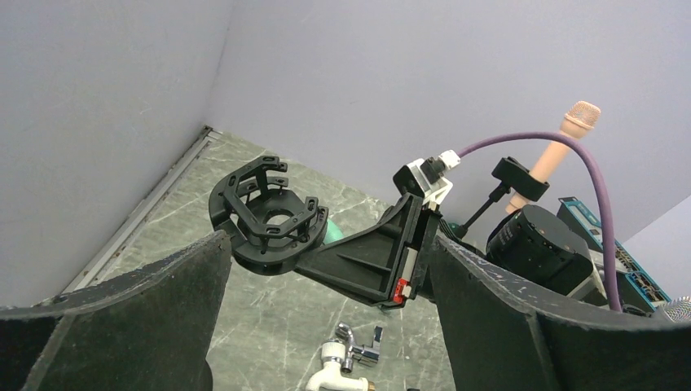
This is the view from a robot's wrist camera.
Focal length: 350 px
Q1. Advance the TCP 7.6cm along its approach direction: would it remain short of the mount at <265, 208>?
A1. yep

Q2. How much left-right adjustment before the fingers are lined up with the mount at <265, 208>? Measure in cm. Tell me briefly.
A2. About 6.9cm to the left, I think.

